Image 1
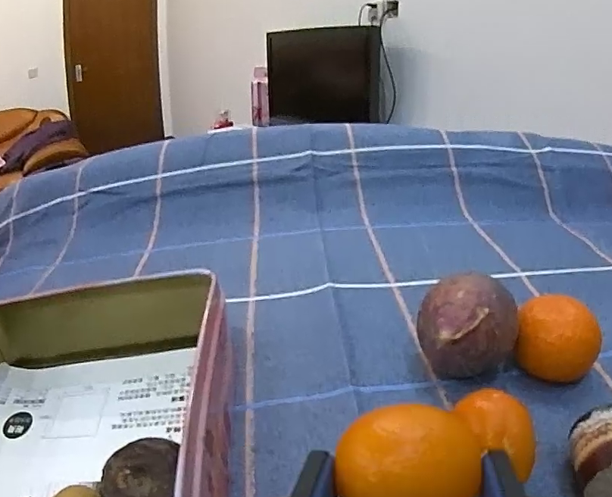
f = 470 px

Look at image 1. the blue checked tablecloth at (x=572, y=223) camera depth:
0.4 m
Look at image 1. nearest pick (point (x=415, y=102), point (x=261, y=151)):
point (x=261, y=151)
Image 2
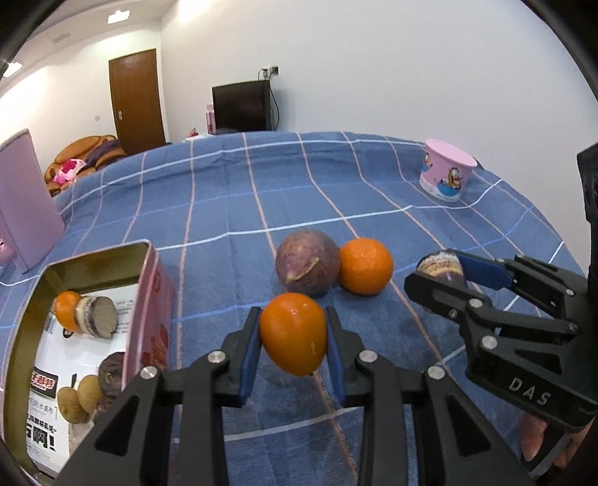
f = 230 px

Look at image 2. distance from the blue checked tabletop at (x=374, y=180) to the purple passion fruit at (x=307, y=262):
0.3 m
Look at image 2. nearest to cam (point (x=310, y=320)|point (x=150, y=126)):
point (x=310, y=320)
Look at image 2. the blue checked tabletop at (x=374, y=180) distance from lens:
0.3 m
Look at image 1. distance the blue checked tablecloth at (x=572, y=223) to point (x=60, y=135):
3.5 m
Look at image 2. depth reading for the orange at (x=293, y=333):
0.1 m
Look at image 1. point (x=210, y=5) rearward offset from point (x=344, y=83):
1.3 m
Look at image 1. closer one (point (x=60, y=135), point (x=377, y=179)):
point (x=377, y=179)
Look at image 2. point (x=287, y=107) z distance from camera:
1.3 m
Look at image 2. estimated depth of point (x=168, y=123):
3.2 m
